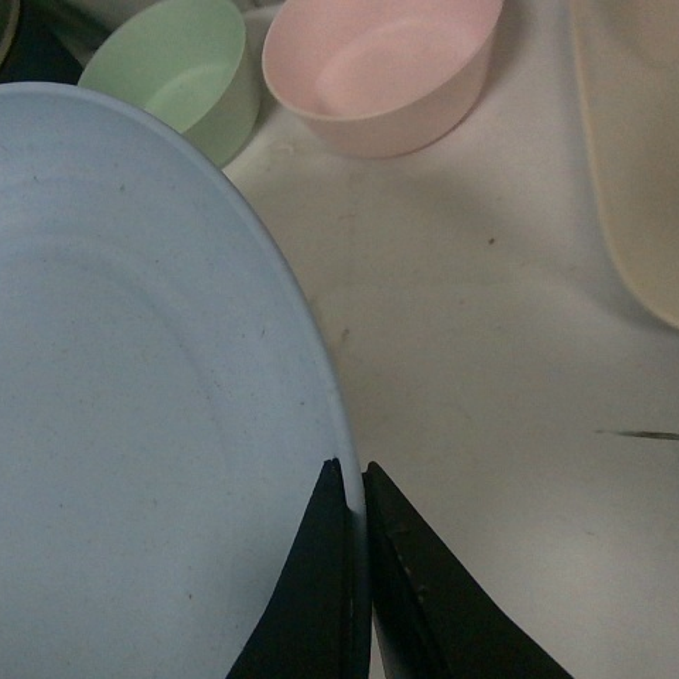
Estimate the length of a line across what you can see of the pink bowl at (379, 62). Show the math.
Physical span: about 10.4 cm
Edge pixels: (265, 79), (484, 79)
Span in pixels = 484 - 265 = 219 px
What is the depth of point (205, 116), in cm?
29.1
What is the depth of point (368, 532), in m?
0.09
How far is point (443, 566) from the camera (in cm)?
7.2
